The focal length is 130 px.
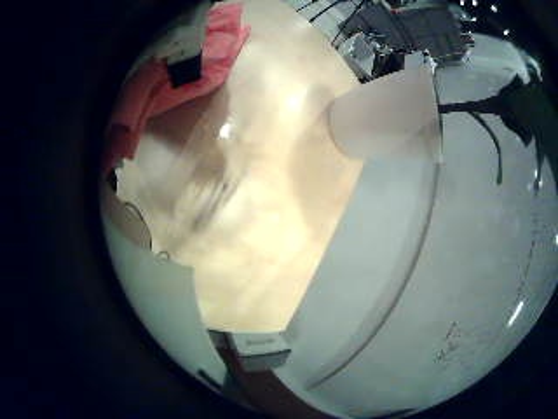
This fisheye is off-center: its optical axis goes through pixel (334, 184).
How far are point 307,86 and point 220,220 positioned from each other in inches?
11.78

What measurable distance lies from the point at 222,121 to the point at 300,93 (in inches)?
6.15

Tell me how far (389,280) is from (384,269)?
60mm

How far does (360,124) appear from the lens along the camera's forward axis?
0.22 meters

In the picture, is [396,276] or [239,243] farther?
[396,276]

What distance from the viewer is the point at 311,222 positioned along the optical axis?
27.8cm

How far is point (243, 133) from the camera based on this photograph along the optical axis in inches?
6.68

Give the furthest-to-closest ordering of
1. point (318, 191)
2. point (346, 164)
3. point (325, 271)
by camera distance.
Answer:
point (325, 271) > point (346, 164) > point (318, 191)

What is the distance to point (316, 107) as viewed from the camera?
0.25m

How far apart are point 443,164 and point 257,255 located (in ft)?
2.99

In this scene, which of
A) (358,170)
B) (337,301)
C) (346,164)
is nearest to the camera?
(346,164)

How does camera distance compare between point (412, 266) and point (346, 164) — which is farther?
point (412, 266)

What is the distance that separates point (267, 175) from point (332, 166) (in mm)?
147

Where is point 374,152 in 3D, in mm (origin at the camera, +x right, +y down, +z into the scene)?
(77, -63, 249)

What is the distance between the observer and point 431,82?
0.12 metres

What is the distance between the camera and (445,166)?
60.3 cm

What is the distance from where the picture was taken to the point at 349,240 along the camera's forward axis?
740 mm

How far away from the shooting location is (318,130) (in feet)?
0.87

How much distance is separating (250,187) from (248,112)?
122 mm

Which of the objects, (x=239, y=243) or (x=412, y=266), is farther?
(x=412, y=266)

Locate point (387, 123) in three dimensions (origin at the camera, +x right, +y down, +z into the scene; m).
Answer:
(0.081, -0.095, 0.182)

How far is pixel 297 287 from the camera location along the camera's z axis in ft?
0.87

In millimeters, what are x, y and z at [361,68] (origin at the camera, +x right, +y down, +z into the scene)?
(233, -1012, 893)
